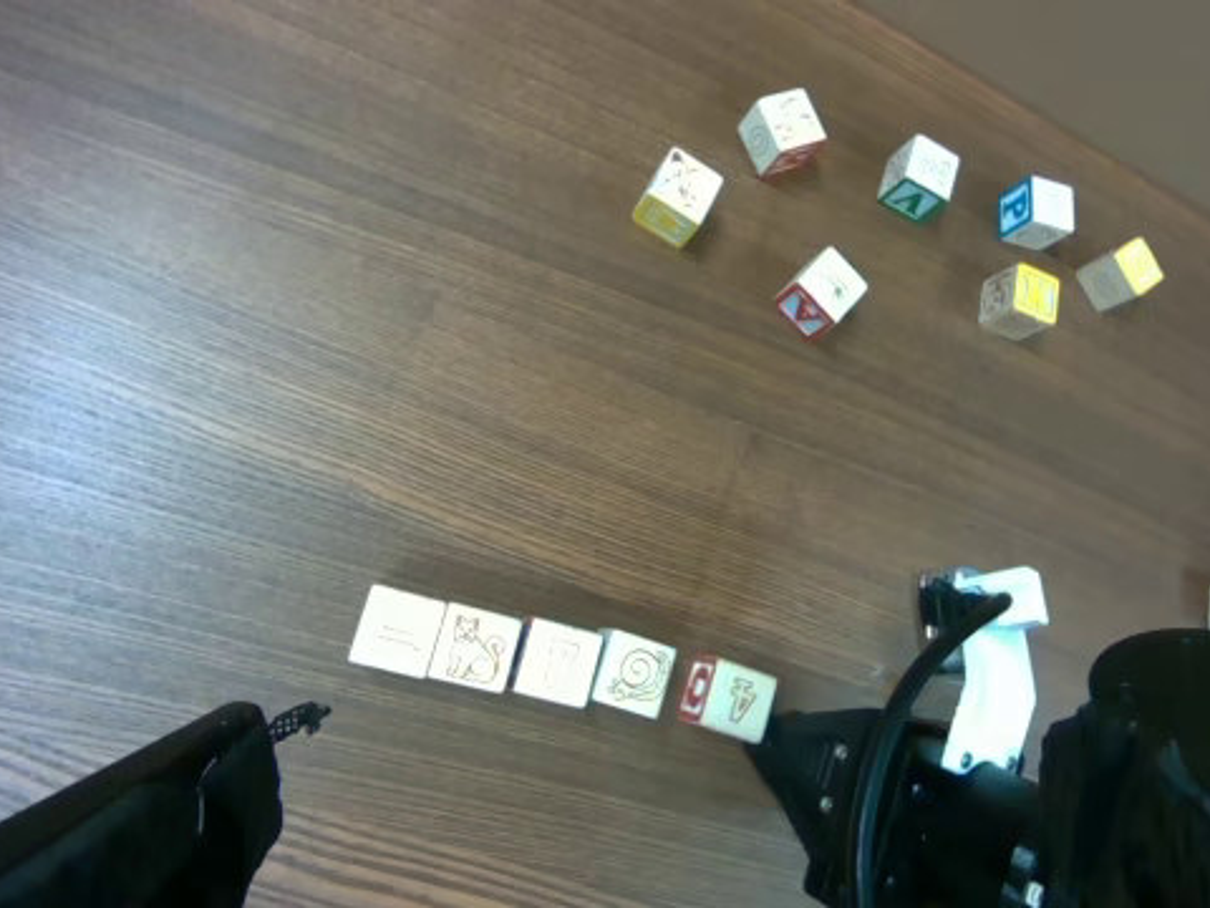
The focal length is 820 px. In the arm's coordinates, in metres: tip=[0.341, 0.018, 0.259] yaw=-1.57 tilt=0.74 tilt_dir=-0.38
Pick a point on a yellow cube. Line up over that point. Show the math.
Yellow cube: at (1019, 291)
Where the gripper would land: (473, 667)
Error right in the image ≈ 0.281 m
Error up in the image ≈ 0.202 m
Image right, in the arm's axes = (cos(yaw), sin(yaw)) = (cos(-1.57), sin(-1.57)) = (0.001, -1.000)
Image up, in the arm's axes = (-sin(yaw), cos(yaw)) = (1.000, 0.001)
Move = error right · image right + error up · image up = 0.281 · (0.001, -1.000) + 0.202 · (1.000, 0.001) = (0.202, -0.281) m
Goal = tip + move = (0.341, 0.018) + (0.202, -0.281) = (0.543, -0.263) m
Distance to move = √(0.202² + (-0.281)²) = 0.346 m
Already lined up (within 0.02 m)? 0.346 ≥ 0.02, so no
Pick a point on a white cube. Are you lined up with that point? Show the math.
White cube: at (639, 659)
Where the gripper would land: (473, 667)
Error right in the image ≈ 0.067 m
Error up in the image ≈ 0.003 m
Image right, in the arm's axes = (cos(yaw), sin(yaw)) = (cos(-1.57), sin(-1.57)) = (0.001, -1.000)
Image up, in the arm's axes = (-sin(yaw), cos(yaw)) = (1.000, 0.001)
Move = error right · image right + error up · image up = 0.067 · (0.001, -1.000) + 0.003 · (1.000, 0.001) = (0.003, -0.067) m
Goal = tip + move = (0.341, 0.018) + (0.003, -0.067) = (0.344, -0.049) m
Distance to move = √(0.003² + (-0.067)²) = 0.067 m
Lined up (within 0.02 m)? 0.067 ≥ 0.02, so no
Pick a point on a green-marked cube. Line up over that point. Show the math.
Green-marked cube: at (918, 175)
Where the gripper would land: (473, 667)
Error right in the image ≈ 0.218 m
Error up in the image ≈ 0.259 m
Image right, in the arm's axes = (cos(yaw), sin(yaw)) = (cos(-1.57), sin(-1.57)) = (0.001, -1.000)
Image up, in the arm's axes = (-sin(yaw), cos(yaw)) = (1.000, 0.001)
Move = error right · image right + error up · image up = 0.218 · (0.001, -1.000) + 0.259 · (1.000, 0.001) = (0.259, -0.218) m
Goal = tip + move = (0.341, 0.018) + (0.259, -0.218) = (0.600, -0.200) m
Distance to move = √(0.259² + (-0.218)²) = 0.339 m
Already lined up (within 0.02 m)? 0.339 ≥ 0.02, so no
